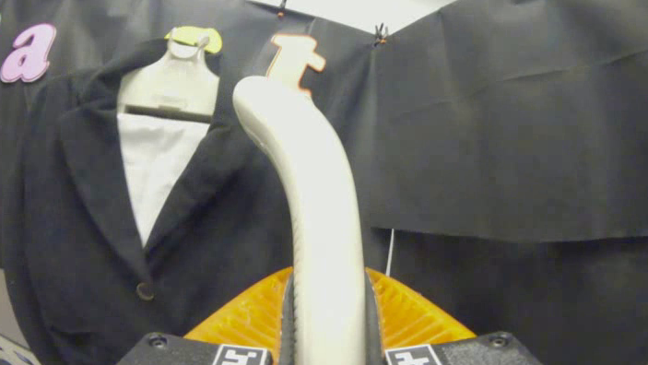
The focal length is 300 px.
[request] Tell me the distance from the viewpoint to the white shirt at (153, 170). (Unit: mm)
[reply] About 293 mm.
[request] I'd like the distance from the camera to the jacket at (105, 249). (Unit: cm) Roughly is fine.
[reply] Roughly 25 cm.
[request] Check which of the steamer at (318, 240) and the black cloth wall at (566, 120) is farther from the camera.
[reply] The black cloth wall, I'd say.
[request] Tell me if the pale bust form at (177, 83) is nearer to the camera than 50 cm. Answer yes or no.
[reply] Yes
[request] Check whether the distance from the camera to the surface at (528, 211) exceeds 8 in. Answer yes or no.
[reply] Yes
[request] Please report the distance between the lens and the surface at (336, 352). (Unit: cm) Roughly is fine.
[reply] I'd estimate 9 cm.
